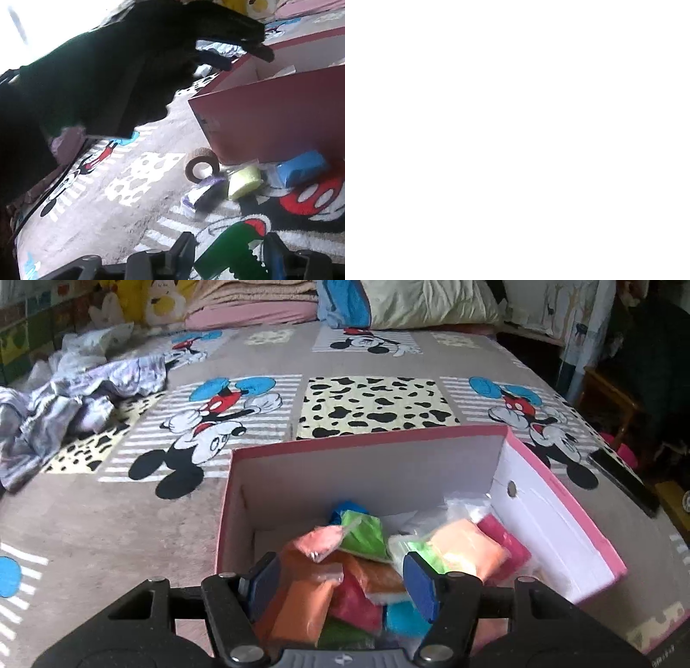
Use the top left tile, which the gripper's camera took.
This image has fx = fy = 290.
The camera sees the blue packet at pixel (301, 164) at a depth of 28.1 centimeters.
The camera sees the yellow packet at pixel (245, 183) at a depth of 31.1 centimeters.
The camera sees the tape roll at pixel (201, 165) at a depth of 39.4 centimeters.
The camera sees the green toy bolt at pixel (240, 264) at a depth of 11.2 centimeters.
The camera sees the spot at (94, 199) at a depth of 54.0 centimeters.
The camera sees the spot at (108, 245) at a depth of 38.2 centimeters.
